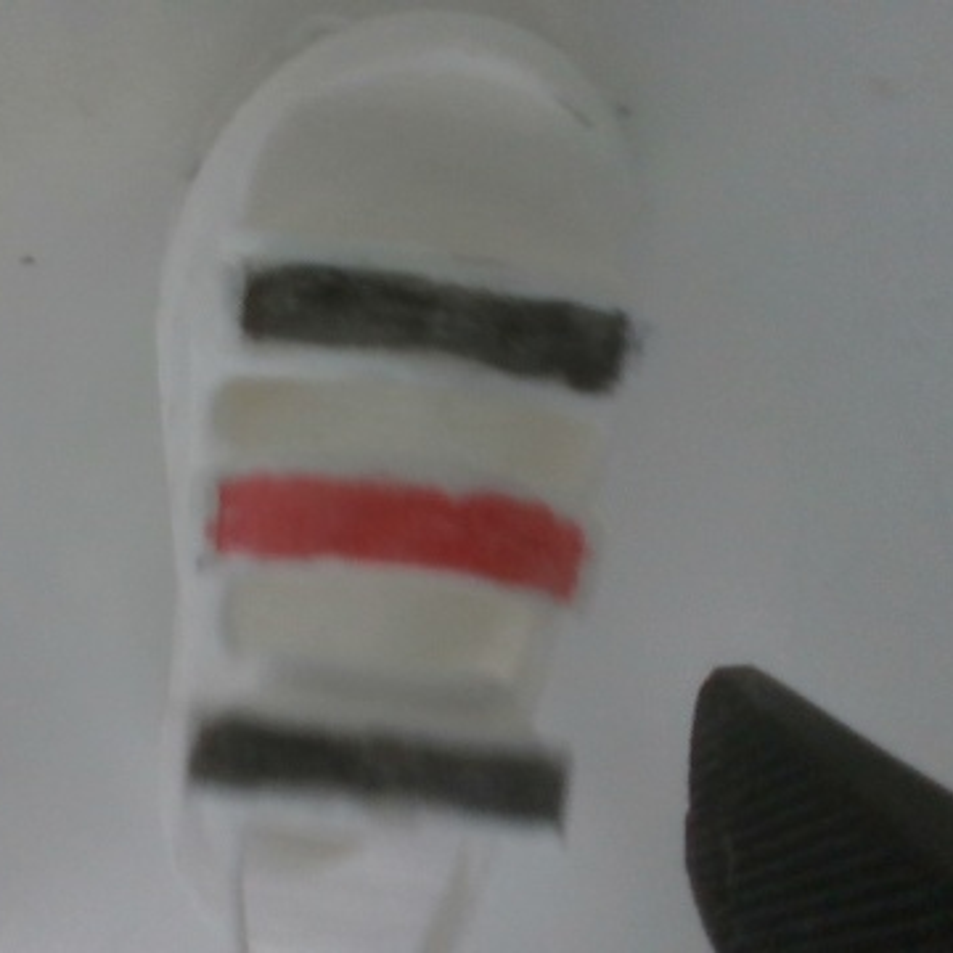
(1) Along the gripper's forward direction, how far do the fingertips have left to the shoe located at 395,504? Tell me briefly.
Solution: 0.5 inches.
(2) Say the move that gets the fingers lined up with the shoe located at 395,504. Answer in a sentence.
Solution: Move 0.2 inches right and 0.9 inches up to align with the shoe located at 395,504.
